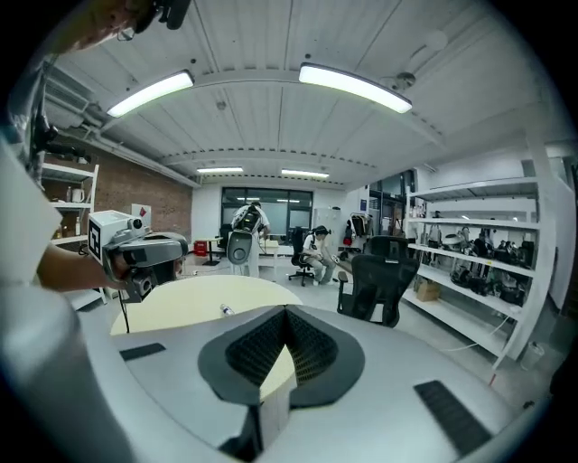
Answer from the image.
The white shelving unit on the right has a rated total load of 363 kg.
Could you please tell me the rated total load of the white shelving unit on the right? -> The shelving unit's rated total load is 363 kg.
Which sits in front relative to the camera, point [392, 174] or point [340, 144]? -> Point [340, 144]
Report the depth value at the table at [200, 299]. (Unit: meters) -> 0.73 m
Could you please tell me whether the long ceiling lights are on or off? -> The ceiling lights are switched on.
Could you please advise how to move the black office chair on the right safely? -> Hold the backrest and roll it gently
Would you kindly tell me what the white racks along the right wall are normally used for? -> Storing equipment and supplies
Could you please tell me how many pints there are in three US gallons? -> There are 24 US pints in three US gallons.
